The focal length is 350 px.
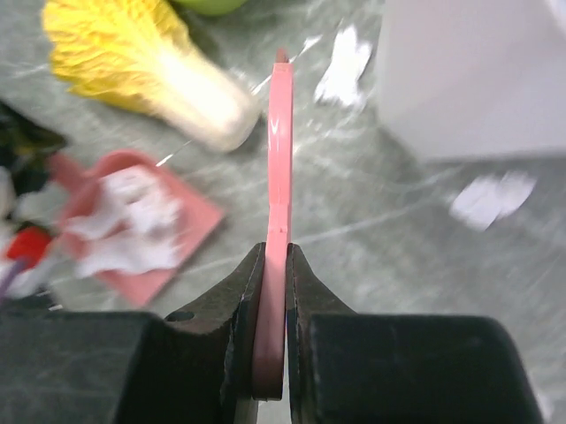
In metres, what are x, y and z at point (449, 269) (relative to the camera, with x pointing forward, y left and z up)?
(0.377, -0.174, -0.065)

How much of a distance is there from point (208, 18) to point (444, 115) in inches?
12.00

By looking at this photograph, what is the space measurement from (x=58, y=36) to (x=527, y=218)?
1.622 feet

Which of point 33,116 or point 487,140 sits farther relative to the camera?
point 33,116

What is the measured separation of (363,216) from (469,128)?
0.18m

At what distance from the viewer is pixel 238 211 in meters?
0.39

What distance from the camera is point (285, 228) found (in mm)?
141

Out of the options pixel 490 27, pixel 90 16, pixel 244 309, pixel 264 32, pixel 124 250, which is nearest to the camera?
pixel 244 309

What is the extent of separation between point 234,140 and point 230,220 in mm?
95

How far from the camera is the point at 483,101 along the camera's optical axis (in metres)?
0.17

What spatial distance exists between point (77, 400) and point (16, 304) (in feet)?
1.62

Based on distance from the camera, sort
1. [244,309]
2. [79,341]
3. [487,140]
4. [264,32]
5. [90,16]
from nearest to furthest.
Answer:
[79,341] → [244,309] → [487,140] → [90,16] → [264,32]

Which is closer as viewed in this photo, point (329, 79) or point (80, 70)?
point (80, 70)

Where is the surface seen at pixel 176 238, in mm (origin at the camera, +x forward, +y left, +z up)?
(376, 122, -31)

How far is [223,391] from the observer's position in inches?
2.63

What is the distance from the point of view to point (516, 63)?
13.1 cm

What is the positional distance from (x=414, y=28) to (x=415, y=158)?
0.21 meters

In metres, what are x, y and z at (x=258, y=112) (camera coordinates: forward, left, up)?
(0.360, 0.032, 0.101)

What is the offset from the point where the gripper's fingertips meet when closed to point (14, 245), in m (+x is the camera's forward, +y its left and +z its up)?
(0.068, 0.168, -0.004)

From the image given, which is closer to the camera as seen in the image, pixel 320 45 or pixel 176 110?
pixel 176 110

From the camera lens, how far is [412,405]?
3.1 cm

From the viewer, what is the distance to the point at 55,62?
320 millimetres

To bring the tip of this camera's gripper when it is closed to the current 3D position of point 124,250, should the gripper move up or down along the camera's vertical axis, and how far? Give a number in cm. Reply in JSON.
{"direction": "down", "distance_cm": 2.4}

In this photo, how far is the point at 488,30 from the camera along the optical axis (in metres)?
0.13

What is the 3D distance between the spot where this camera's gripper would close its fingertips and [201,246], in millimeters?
265

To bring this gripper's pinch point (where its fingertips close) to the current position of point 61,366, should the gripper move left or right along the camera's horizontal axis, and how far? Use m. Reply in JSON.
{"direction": "left", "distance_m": 0.016}

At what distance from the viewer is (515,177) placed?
0.37 meters
